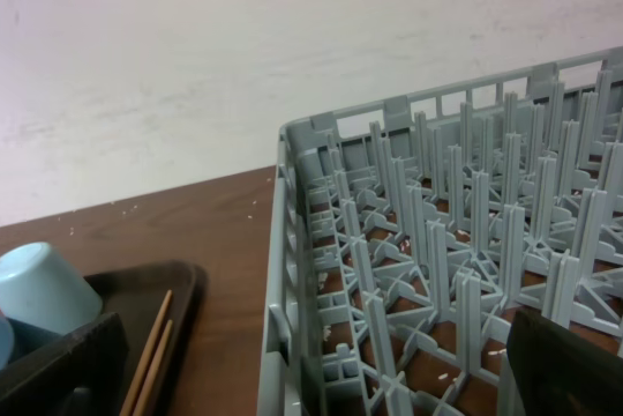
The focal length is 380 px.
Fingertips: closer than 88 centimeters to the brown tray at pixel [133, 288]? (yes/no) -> Yes.
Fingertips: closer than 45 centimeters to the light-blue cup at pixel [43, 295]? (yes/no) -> Yes.
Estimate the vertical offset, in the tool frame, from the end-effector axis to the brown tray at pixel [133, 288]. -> 17.8 centimeters down.
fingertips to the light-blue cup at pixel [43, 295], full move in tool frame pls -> 25.3 centimeters left, 14.3 centimeters down, 20.1 centimeters forward.
